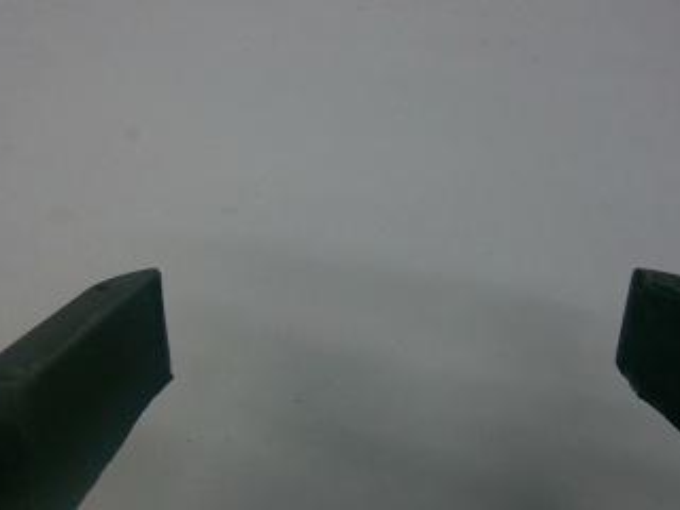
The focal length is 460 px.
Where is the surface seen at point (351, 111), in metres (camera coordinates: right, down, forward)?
(0.005, -0.058, 0.187)

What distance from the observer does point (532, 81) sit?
0.196m

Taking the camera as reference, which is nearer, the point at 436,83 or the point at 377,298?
the point at 377,298

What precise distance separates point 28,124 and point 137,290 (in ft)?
0.500

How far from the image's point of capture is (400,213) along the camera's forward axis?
15.9cm

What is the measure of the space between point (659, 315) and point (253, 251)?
111 mm

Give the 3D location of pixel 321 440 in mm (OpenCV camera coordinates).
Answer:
(-5, 48, 119)

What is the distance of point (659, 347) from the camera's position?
8.0cm

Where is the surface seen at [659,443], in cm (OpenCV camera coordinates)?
(8.3, 4.9, 11.7)

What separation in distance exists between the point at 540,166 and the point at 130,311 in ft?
0.488

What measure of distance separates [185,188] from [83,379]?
4.32 inches

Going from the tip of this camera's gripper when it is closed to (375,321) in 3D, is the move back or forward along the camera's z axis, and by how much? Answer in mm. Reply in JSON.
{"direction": "forward", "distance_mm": 25}

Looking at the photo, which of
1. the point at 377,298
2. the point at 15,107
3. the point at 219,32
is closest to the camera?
the point at 377,298

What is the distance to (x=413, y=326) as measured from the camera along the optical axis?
0.136m

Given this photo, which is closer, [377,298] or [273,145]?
[377,298]

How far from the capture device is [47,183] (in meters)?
0.169

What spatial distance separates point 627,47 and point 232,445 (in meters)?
0.234

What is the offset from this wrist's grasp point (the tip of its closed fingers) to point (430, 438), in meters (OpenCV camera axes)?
(0.013, 0.041, 0.007)

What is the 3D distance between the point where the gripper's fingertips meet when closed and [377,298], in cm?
3.0

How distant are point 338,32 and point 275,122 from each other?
0.066 m

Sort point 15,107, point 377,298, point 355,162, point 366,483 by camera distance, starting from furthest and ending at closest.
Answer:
point 15,107 → point 355,162 → point 377,298 → point 366,483

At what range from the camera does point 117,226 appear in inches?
6.23

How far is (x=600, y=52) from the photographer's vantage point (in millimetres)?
208

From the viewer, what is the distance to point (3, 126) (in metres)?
0.187

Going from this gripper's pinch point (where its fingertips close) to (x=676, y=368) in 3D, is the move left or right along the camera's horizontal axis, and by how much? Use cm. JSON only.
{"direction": "right", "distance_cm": 4.6}

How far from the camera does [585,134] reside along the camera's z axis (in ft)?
0.585

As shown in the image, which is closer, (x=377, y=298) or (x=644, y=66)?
(x=377, y=298)
